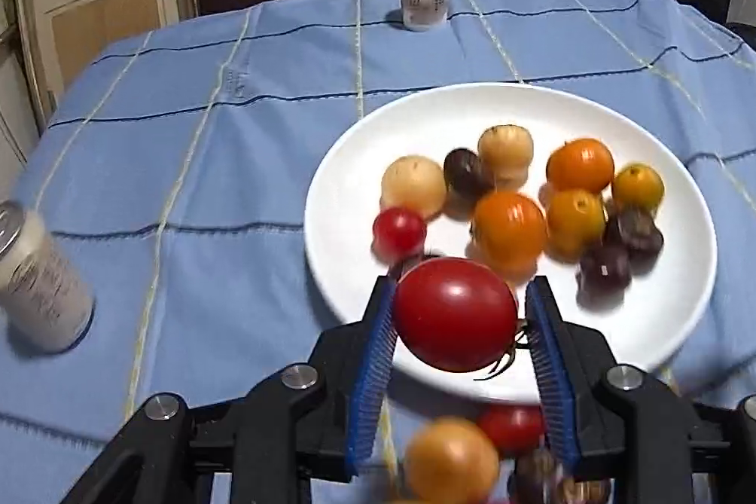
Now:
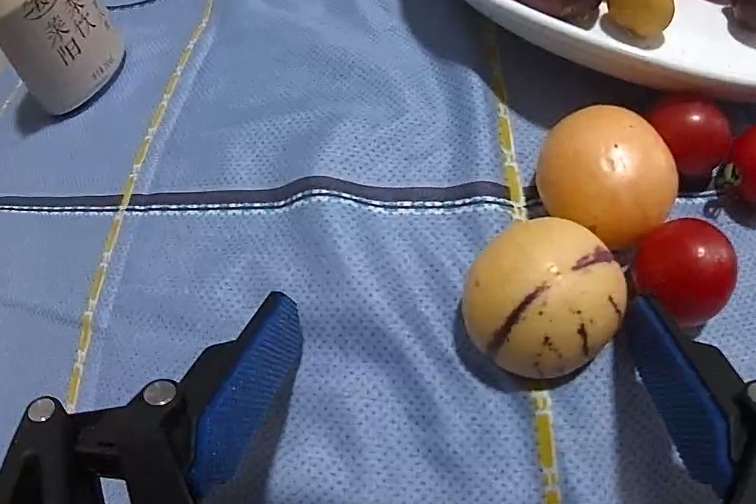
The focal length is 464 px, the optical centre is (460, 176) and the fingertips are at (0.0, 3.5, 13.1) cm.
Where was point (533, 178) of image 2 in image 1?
[402, 461]
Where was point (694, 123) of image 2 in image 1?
[516, 423]
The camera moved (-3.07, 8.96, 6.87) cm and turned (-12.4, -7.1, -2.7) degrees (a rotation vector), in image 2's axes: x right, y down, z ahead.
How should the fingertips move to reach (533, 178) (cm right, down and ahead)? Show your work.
Match in image 1: (402, 461)
Lens distortion: too large to triangulate
Depth ≈ 15.3 cm
Right of the camera = (x − centre x) × depth ÷ focal length = (533 − 460) × 15.3 ÷ 464 = 2.4 cm
Down from the camera = (y − centre y) × depth ÷ focal length = (178 − 176) × 15.3 ÷ 464 = 0.1 cm
From the fingertips = (right, down, depth) − fingertips = (2.4, 0.1, 15.3) − (0.0, 3.5, 13.1) = (2.4, -3.4, 2.2) cm
Would closing now pinch that exact spot? no
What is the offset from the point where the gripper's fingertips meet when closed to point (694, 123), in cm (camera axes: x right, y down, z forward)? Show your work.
Match in image 1: (516, 423)
Lens distortion: too large to triangulate
Depth ≈ 13.6 cm
Right of the camera ≈ 7.6 cm
Down from the camera ≈ -1.7 cm
From the fingertips = (right, down, depth) − fingertips = (7.6, -1.7, 13.6) − (0.0, 3.5, 13.1) = (7.6, -5.2, 0.5) cm
Would closing now pinch that exact spot? no
